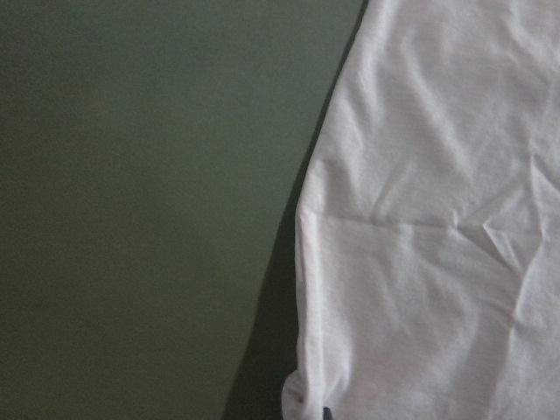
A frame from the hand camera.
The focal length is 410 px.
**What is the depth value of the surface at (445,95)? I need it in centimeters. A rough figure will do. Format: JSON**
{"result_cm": 18}

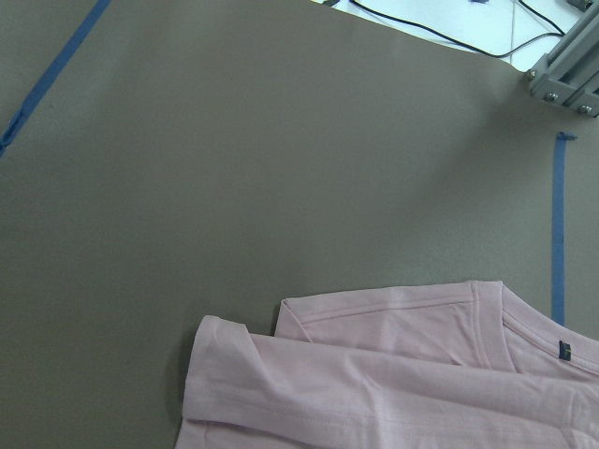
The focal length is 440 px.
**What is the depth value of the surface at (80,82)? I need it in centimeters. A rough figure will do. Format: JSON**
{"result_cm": 32}

